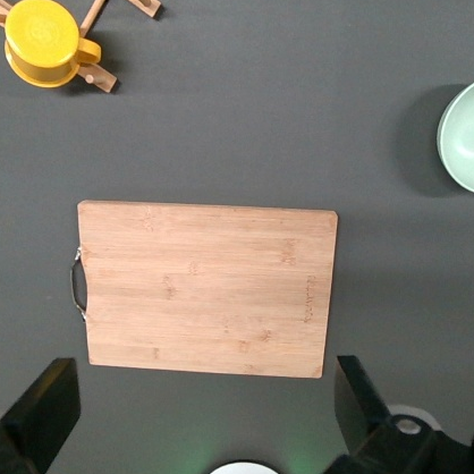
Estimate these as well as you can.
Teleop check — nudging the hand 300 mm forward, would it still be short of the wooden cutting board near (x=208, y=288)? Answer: Yep.
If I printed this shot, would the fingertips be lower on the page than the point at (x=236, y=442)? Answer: Nope.
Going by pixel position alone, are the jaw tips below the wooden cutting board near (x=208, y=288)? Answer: Yep.
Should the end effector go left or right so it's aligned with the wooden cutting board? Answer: left
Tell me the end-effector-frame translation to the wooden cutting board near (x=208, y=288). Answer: Left 27 mm, down 66 mm and forward 414 mm.
